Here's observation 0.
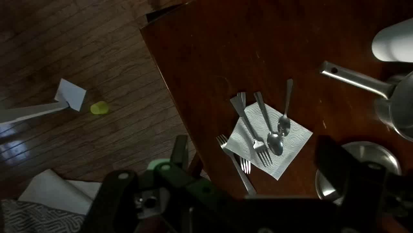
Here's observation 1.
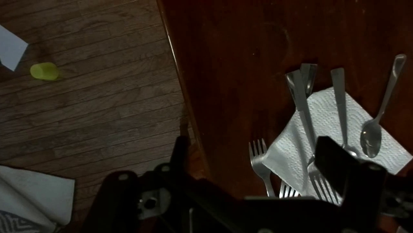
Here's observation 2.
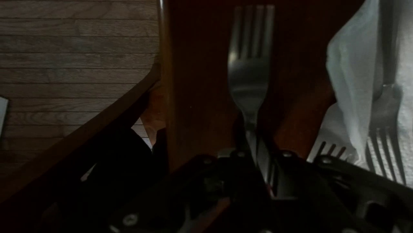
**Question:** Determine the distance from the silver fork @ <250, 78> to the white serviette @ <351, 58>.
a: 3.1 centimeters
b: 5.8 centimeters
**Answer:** b

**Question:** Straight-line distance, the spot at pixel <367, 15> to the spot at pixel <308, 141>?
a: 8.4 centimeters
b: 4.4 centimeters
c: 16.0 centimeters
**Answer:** a

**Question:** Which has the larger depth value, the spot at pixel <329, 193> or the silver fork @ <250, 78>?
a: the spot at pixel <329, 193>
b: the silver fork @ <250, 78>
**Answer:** b

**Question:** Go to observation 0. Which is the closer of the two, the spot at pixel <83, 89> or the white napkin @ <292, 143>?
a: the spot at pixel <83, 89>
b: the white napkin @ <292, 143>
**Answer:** b

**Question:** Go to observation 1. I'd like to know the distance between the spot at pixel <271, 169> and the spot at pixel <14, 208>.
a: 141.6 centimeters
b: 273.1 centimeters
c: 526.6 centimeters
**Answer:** a

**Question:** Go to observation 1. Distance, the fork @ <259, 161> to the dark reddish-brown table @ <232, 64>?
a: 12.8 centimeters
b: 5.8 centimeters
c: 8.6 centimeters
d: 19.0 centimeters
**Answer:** a

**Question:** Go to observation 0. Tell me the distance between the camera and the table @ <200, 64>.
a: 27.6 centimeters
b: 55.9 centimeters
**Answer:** b

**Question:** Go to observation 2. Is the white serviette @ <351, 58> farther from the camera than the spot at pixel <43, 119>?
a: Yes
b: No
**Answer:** b

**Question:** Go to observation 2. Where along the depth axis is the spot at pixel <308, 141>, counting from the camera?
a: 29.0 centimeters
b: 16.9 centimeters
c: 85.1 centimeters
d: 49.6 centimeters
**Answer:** b

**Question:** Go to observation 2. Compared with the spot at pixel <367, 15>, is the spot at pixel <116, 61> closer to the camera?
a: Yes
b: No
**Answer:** b

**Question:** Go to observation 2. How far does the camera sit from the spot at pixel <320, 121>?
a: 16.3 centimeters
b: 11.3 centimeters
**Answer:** a

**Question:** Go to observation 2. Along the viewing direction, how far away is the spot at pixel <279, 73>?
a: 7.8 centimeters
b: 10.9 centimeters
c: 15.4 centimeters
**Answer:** c

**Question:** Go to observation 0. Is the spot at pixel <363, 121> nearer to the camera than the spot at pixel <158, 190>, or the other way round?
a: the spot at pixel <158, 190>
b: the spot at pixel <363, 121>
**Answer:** a

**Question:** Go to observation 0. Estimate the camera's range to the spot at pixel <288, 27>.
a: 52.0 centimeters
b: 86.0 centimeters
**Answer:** a

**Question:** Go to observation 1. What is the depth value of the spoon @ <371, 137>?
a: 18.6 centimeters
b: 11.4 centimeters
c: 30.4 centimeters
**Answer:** c

